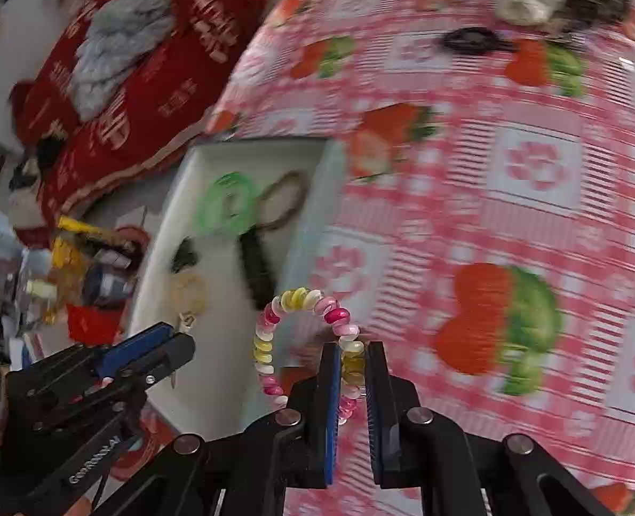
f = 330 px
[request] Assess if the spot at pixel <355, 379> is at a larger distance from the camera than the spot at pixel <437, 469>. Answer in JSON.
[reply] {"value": true}
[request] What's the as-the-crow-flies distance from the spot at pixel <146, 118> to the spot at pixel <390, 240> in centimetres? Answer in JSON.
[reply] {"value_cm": 128.2}
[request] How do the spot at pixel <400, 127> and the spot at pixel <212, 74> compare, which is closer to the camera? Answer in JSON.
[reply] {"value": "spot at pixel <400, 127>"}
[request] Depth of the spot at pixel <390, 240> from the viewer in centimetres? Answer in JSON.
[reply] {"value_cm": 24.1}
